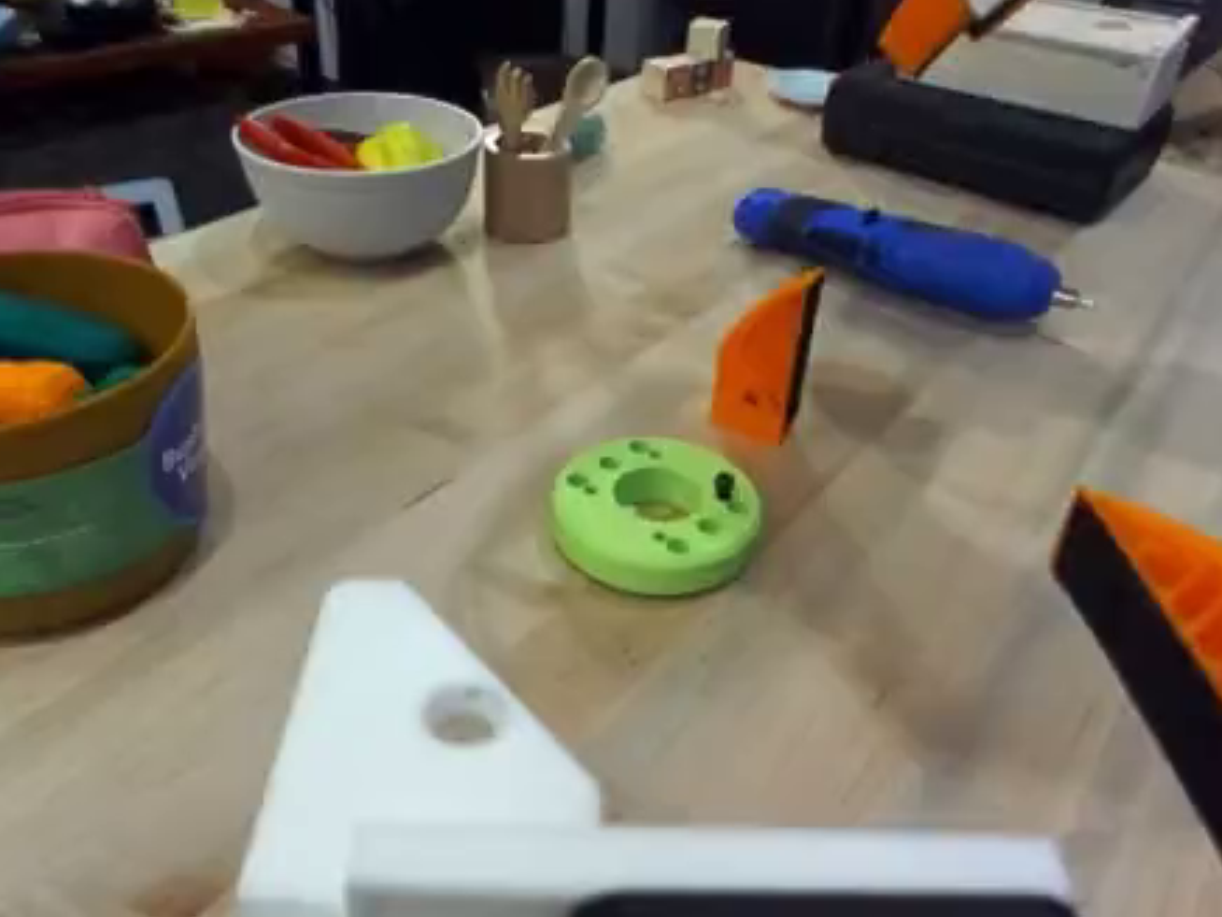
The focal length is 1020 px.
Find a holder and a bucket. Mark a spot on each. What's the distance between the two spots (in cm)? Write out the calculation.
Holder: pixel (528, 178), depth ≈ 65.3 cm
Bucket: pixel (23, 522), depth ≈ 34.3 cm
Difference in the image plane ≈ 25.3 cm
Depth difference = 65.3 − 34.3 = 31.0 cm
Straight-line distance = √(difference in the image plane² + depth difference²) = √(25.3² + 31.0²) = 40.0 cm
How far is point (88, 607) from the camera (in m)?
0.380
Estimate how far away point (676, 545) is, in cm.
41.2
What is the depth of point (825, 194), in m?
0.778
